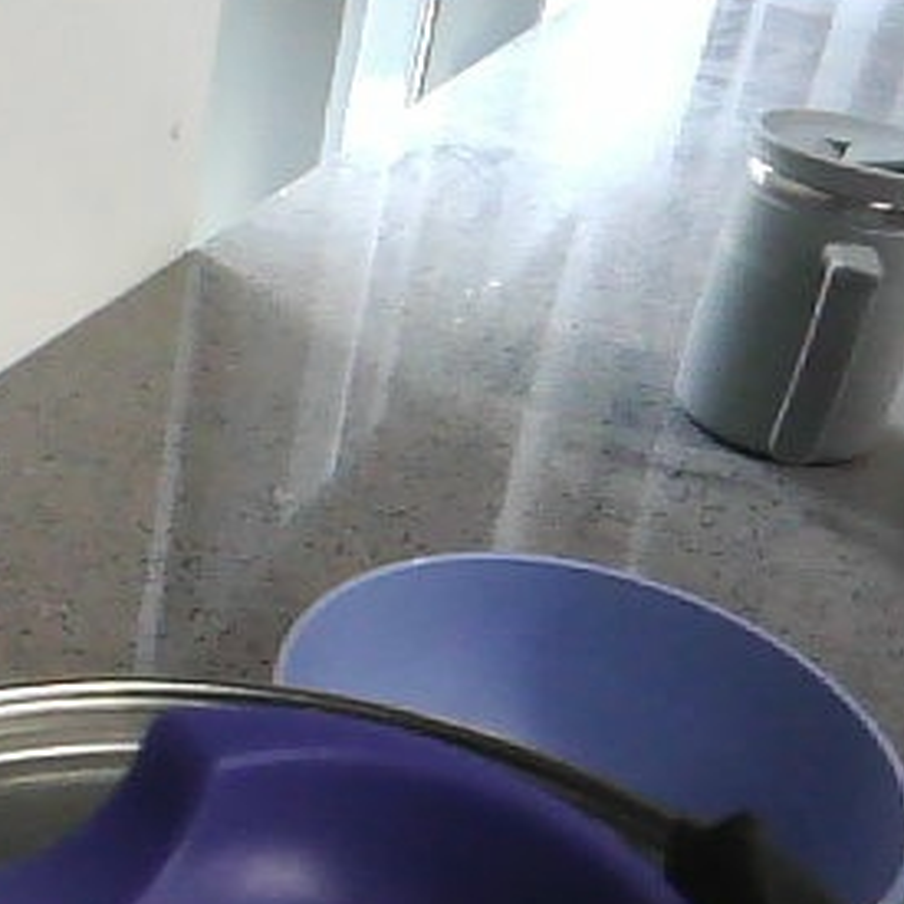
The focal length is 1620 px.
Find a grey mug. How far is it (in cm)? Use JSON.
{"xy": [833, 251], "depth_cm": 60.0}
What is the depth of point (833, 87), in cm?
121.4
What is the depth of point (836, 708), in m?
0.401
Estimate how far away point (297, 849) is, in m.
0.098
